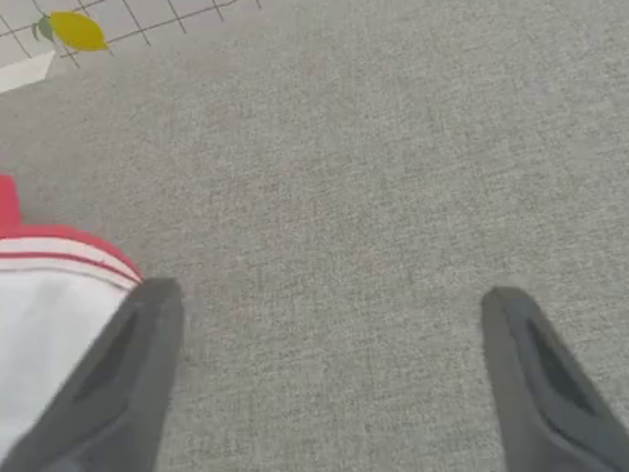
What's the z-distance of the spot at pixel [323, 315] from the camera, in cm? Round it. Looks like 22 cm.
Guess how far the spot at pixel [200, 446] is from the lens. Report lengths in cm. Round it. It's 20 cm away.
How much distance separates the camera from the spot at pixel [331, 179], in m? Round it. 0.26 m from the camera.
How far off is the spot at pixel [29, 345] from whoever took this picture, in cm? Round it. I'd say 19 cm.
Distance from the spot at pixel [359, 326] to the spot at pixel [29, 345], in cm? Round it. I get 9 cm.
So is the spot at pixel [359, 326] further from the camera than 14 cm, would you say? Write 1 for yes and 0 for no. 1
